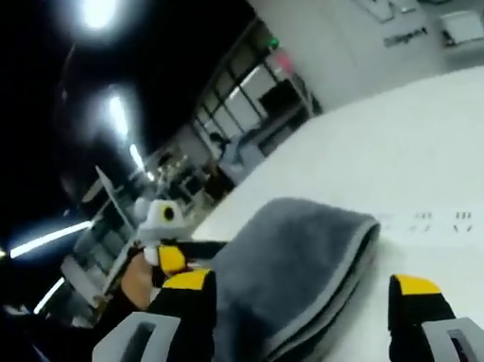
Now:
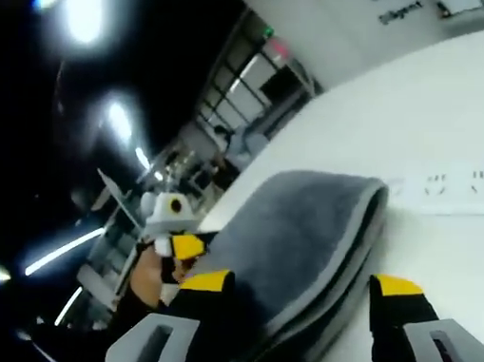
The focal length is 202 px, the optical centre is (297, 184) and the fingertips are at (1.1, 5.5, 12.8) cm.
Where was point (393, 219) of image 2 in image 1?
[382, 251]
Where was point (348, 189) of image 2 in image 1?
[344, 223]
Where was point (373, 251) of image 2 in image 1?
[363, 278]
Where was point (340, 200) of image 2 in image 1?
[337, 232]
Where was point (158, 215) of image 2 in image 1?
[151, 222]
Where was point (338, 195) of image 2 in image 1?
[334, 227]
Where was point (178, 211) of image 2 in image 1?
[170, 219]
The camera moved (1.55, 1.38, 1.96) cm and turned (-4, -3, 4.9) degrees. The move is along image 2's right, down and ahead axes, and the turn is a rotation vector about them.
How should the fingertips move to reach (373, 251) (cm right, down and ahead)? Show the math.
Same point in image 1: (363, 278)
Lens distortion: too large to triangulate
Depth ≈ 14.6 cm
Right of the camera ≈ 6.0 cm
Down from the camera ≈ 5.3 cm
From the fingertips = (right, down, depth) - fingertips = (6.0, 5.3, 14.6) - (1.1, 5.5, 12.8) = (4.9, -0.2, 1.8) cm
Is that point where the fingertips would close? no
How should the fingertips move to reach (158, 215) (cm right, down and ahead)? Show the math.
Same point in image 1: (151, 222)
Lens distortion: too large to triangulate
Depth ≈ 25.3 cm
Right of the camera ≈ -21.3 cm
Down from the camera ≈ 4.8 cm
From the fingertips = (right, down, depth) - fingertips = (-21.3, 4.8, 25.3) - (1.1, 5.5, 12.8) = (-22.4, -0.7, 12.5) cm
Is that point where the fingertips would close? no
